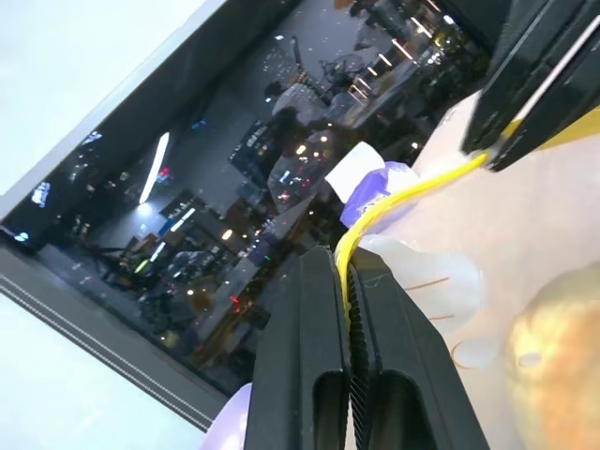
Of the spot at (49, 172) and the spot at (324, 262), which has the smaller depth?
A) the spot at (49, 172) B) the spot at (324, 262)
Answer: B
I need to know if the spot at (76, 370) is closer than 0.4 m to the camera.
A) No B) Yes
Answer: A
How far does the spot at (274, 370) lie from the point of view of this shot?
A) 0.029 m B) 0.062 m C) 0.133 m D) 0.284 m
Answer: B
